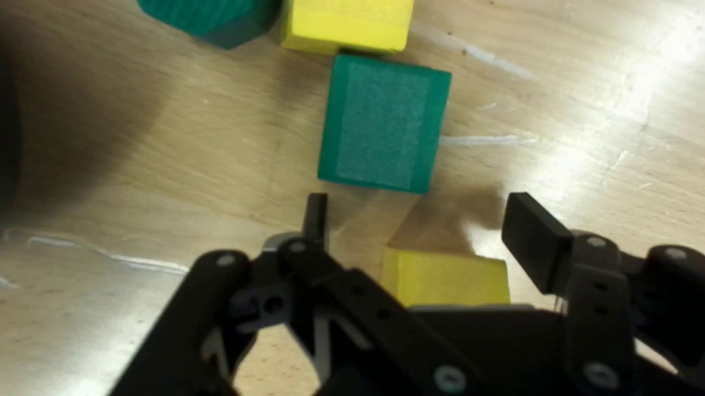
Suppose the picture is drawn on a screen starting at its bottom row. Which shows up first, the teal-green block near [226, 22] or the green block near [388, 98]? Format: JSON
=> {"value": "the green block"}
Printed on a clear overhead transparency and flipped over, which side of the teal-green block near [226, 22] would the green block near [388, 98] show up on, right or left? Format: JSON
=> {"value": "left"}
